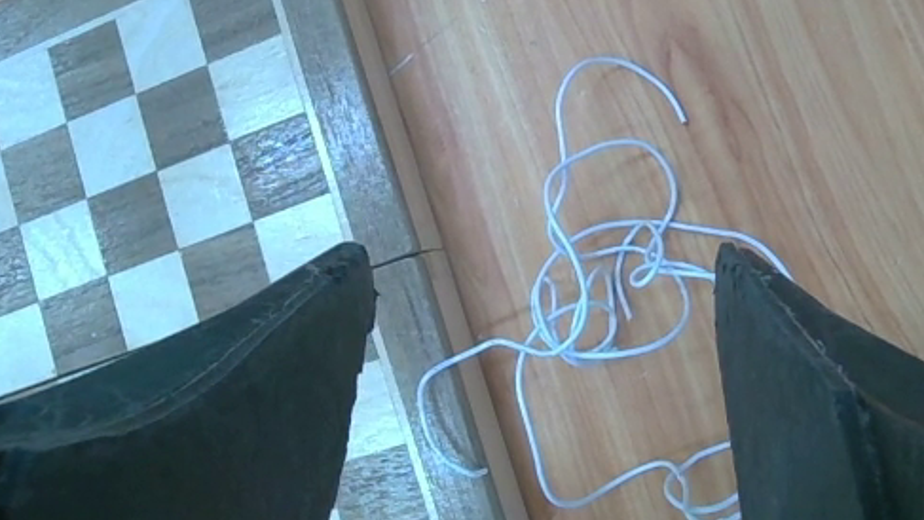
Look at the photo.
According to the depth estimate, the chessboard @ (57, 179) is 30 centimeters from the camera.
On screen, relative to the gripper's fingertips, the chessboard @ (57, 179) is higher.
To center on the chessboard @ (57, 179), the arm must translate left.
